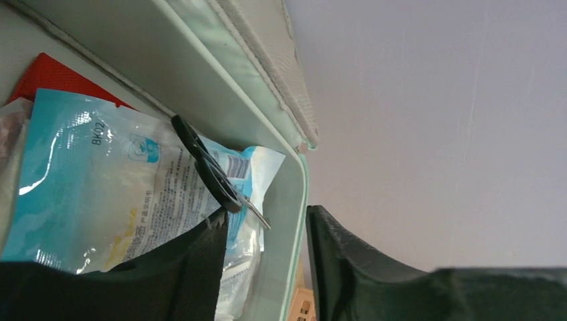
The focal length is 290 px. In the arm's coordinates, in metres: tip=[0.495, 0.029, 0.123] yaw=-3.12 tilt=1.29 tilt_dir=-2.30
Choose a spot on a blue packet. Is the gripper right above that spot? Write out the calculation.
Blue packet: at (101, 187)
Spot straight below the gripper: (182, 202)
Error right in the image ~ -0.044 m
Error up in the image ~ 0.014 m
Image right, in the arm's axes = (cos(yaw), sin(yaw)) = (cos(-3.12), sin(-3.12)) = (-1.000, -0.022)
Image up, in the arm's axes = (-sin(yaw), cos(yaw)) = (0.022, -1.000)
Move = error right * image right + error up * image up = -0.044 * (-1.000, -0.022) + 0.014 * (0.022, -1.000) = (0.044, -0.013) m
New position = tip + move = (0.495, 0.029) + (0.044, -0.013) = (0.539, 0.016) m
Distance to move = sqrt(0.044**2 + (-0.013)**2) = 0.046 m
Lined up (within 0.02 m)? 0.046 >= 0.02, so no
